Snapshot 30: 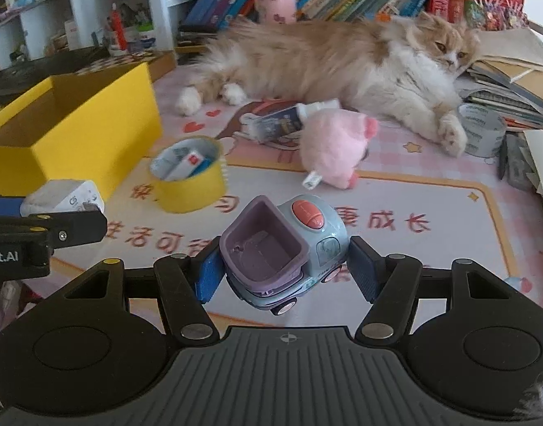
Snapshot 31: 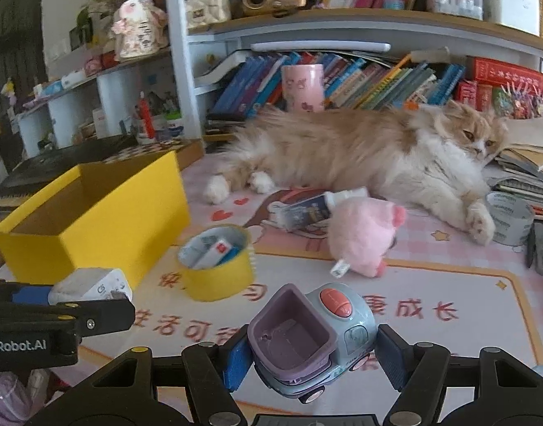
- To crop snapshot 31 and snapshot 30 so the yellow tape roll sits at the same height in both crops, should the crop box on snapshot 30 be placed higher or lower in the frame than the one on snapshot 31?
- higher
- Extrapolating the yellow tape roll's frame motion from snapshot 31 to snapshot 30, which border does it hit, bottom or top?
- top
